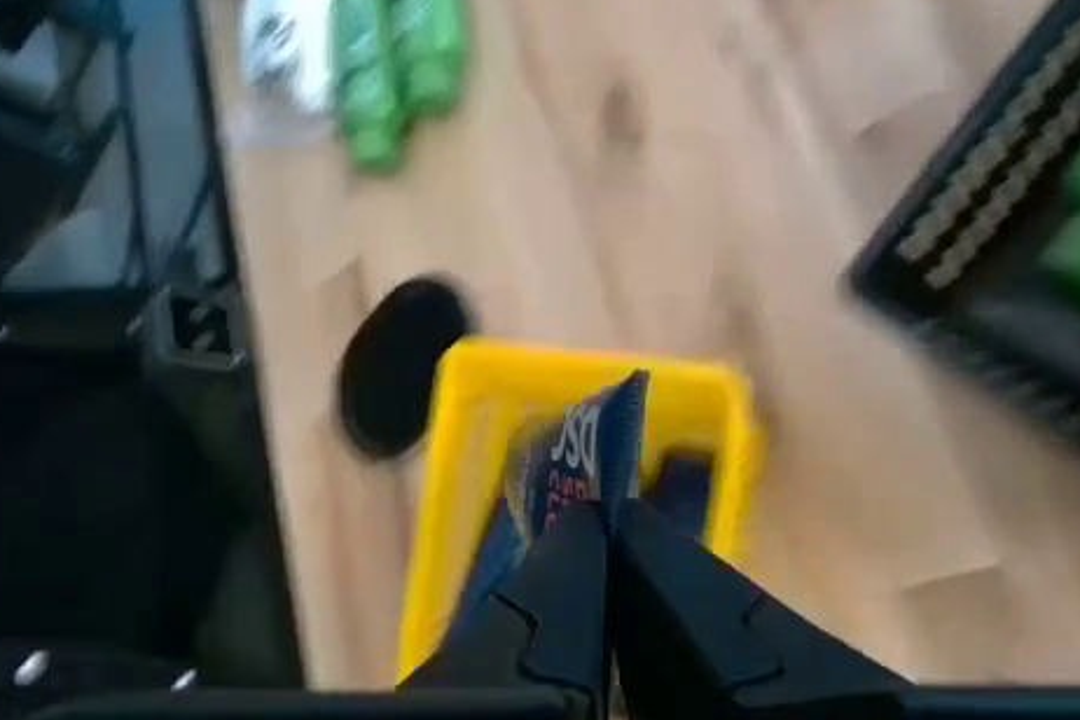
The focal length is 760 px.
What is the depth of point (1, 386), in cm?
58.5
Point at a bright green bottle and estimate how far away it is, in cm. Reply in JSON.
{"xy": [428, 40], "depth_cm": 34.5}
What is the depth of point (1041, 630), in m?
0.21
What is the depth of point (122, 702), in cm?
3.5
